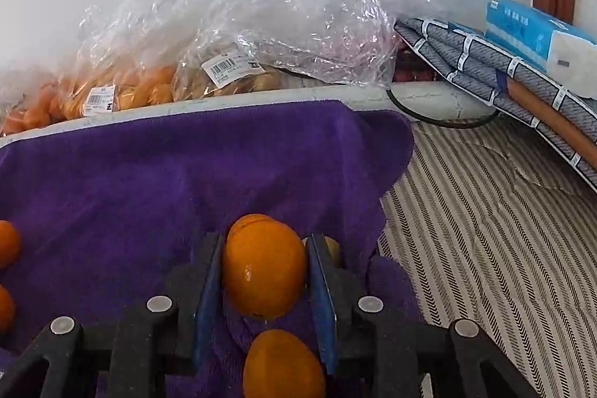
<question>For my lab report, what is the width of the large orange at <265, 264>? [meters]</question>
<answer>0.028 m</answer>
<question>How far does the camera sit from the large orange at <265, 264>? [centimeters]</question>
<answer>10.1 cm</answer>
